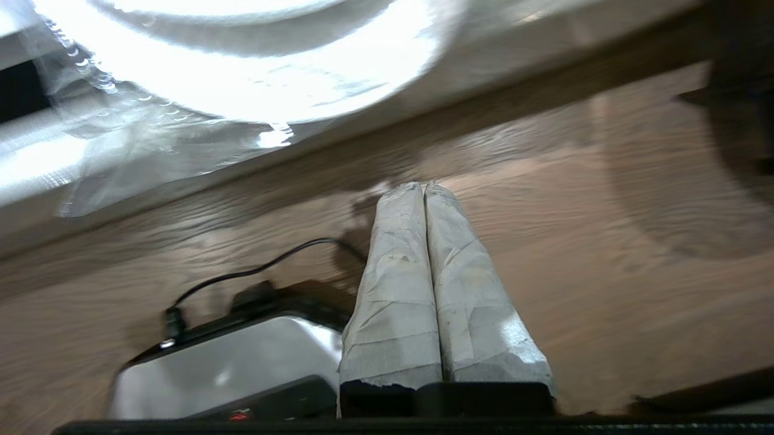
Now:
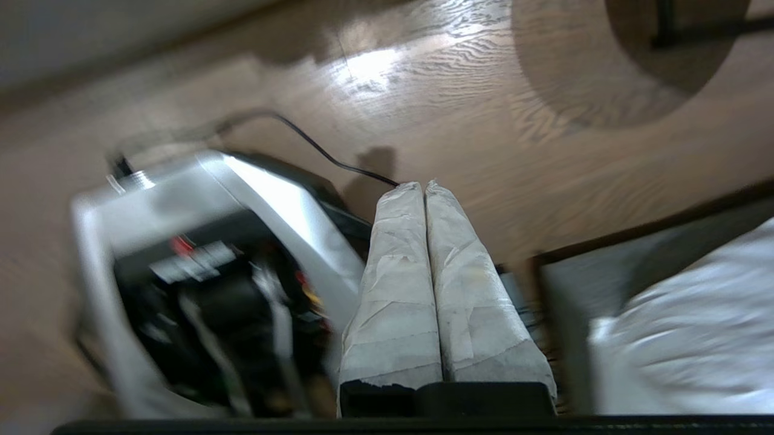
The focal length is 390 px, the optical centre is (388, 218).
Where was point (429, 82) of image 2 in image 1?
[510, 208]
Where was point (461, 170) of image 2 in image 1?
[545, 303]
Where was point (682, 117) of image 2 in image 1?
out of view
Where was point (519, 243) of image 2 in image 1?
[613, 388]
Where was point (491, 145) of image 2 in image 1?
[581, 276]
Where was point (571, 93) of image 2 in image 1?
[671, 219]
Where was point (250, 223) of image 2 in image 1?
[320, 392]
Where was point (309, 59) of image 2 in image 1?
[382, 183]
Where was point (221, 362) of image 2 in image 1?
out of view
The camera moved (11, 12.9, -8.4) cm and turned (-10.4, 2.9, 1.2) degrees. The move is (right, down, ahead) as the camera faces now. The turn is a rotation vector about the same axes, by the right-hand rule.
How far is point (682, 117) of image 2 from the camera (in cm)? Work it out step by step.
Same point in image 1: out of view, so can't triangulate
Depth ≈ 88.4 cm
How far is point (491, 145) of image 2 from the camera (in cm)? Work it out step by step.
Same point in image 1: (581, 276)
Lens distortion: small
Corrected for the turn = (581, 276) rotated by (10.4, -2.9, -1.2) degrees = (556, 201)
Parallax in x = 556 − 491 = 65 px
Pixels from centre = 556 − 388 = 168 px
Depth = (focal length × move right − pixels from centre × move ahead) ÷ parallax = (390 × 11 − 168 × (-8.4)) ÷ 65 = (4290 − (-1411.2)) ÷ 65 = 5701.2 ÷ 65 = 87.7 cm
